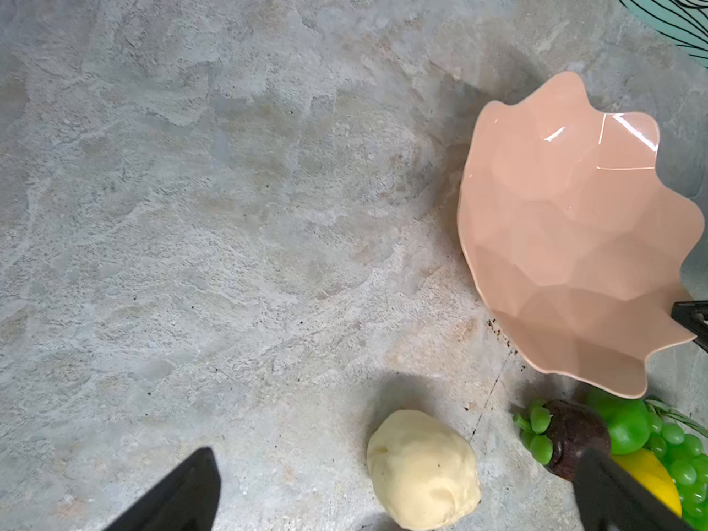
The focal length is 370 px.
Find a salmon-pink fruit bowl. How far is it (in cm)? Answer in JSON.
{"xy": [578, 236], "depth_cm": 38.0}
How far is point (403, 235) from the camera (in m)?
0.310
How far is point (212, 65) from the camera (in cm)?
26.6
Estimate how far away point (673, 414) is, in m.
0.375
